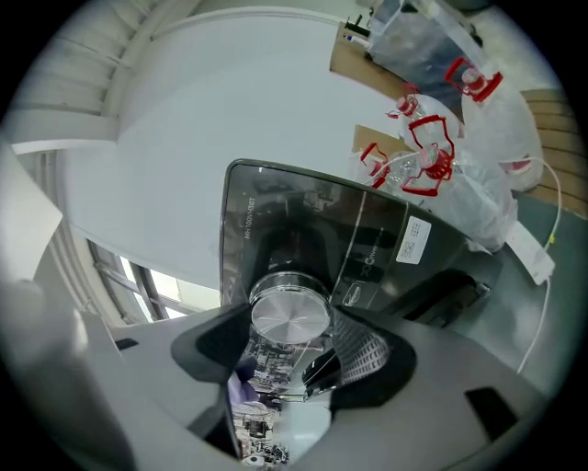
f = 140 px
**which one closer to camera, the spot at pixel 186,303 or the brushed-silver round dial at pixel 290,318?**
The brushed-silver round dial at pixel 290,318 is in front.

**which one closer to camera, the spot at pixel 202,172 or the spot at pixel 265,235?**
The spot at pixel 265,235 is in front.

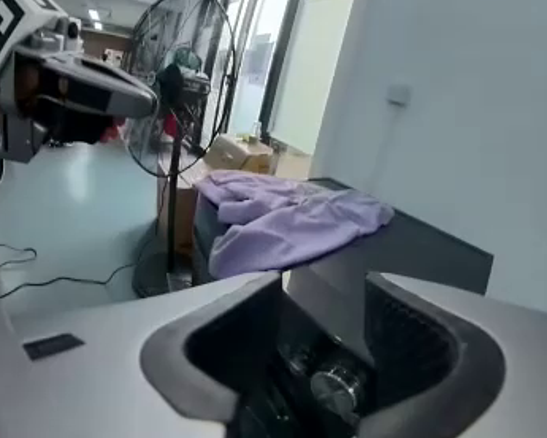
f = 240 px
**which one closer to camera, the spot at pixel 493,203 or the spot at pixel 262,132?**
The spot at pixel 493,203 is in front.

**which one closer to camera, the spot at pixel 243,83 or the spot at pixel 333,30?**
The spot at pixel 333,30 is in front.

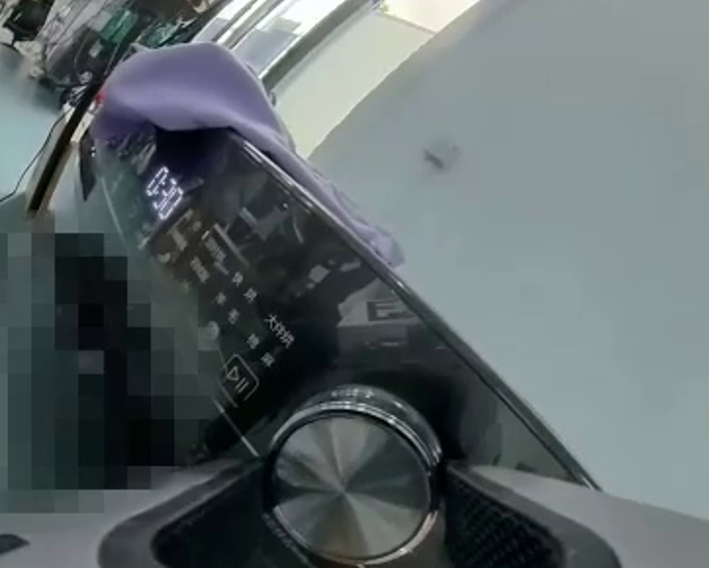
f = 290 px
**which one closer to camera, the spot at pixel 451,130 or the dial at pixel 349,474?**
The dial at pixel 349,474 is in front.

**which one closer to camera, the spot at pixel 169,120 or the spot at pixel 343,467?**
The spot at pixel 343,467 is in front.

